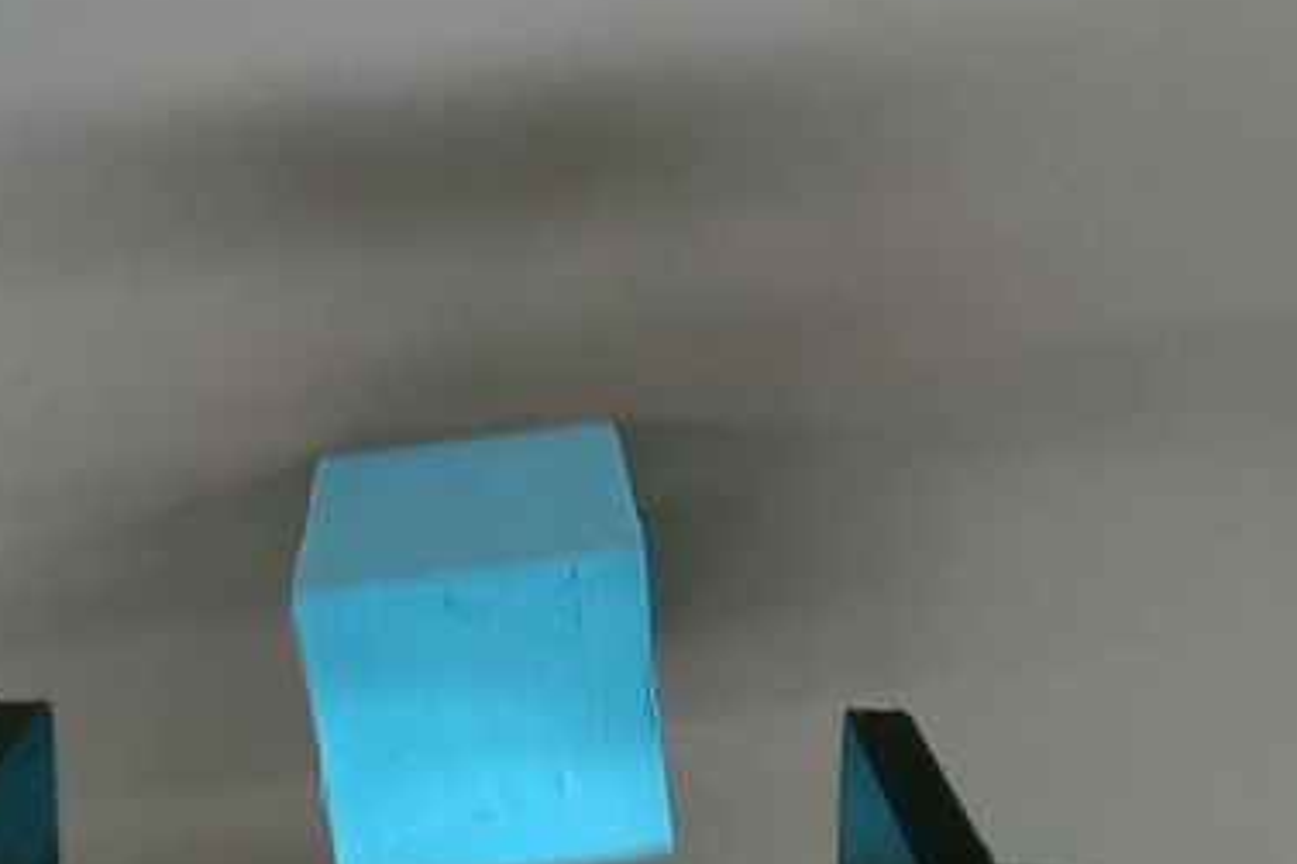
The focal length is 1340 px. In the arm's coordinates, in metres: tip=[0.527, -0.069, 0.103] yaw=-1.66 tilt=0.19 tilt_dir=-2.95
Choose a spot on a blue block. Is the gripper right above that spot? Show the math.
Blue block: pixel (469, 566)
Going straight down, the gripper lands at: (456, 394)
Gap right in the picture ~ 0.002 m
Gap up in the picture ~ -0.009 m
Picture right, in the arm's axes = (cos(yaw), sin(yaw)) = (cos(-1.66), sin(-1.66)) = (-0.089, -0.996)
Picture up, in the arm's axes = (-sin(yaw), cos(yaw)) = (0.996, -0.089)
Move = gap right * picture right + gap up * picture up = 0.002 * (-0.089, -0.996) + (-0.009) * (0.996, -0.089) = (-0.009, -0.001) m
Target = tip + move = (0.527, -0.069) + (-0.009, -0.001) = (0.518, -0.070) m
Length of the move = sqrt((-0.009)**2 + (-0.001)**2) = 0.009 m
Lined up (within 0.02 m)? 0.009 < 0.02, so yes
